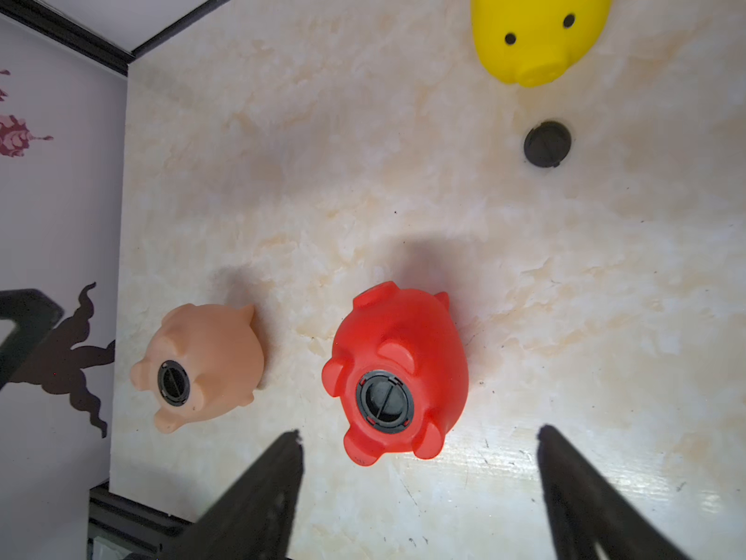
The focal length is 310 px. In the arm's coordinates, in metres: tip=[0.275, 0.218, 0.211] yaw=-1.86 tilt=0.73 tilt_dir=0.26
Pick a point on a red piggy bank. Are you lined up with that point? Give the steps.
Red piggy bank: pixel (397, 366)
Where the gripper would land, going straight down: (515, 365)
Error right in the image ≈ -0.060 m
Error up in the image ≈ 0.007 m
Image right, in the arm's axes = (cos(yaw), sin(yaw)) = (cos(-1.86), sin(-1.86)) = (-0.285, -0.958)
Image up, in the arm's axes = (-sin(yaw), cos(yaw)) = (0.958, -0.285)
Move = error right × image right + error up × image up = -0.060 × (-0.285, -0.958) + 0.007 × (0.958, -0.285) = (0.024, 0.055) m
Goal = tip + move = (0.275, 0.218) + (0.024, 0.055) = (0.299, 0.273) m
Length of the move = √(0.024² + 0.055²) = 0.060 m
Lined up (within 0.02 m)? 0.060 ≥ 0.02, so no
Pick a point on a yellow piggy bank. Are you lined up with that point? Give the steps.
Yellow piggy bank: pixel (530, 38)
Where the gripper would land, going straight down: (515, 365)
Error right in the image ≈ 0.029 m
Error up in the image ≈ 0.213 m
Image right, in the arm's axes = (cos(yaw), sin(yaw)) = (cos(-1.86), sin(-1.86)) = (-0.285, -0.958)
Image up, in the arm's axes = (-sin(yaw), cos(yaw)) = (0.958, -0.285)
Move = error right × image right + error up × image up = 0.029 × (-0.285, -0.958) + 0.213 × (0.958, -0.285) = (0.196, -0.088) m
Goal = tip + move = (0.275, 0.218) + (0.196, -0.088) = (0.471, 0.130) m
Length of the move = √(0.196² + (-0.088)²) = 0.215 m
Lined up (within 0.02 m)? 0.215 ≥ 0.02, so no
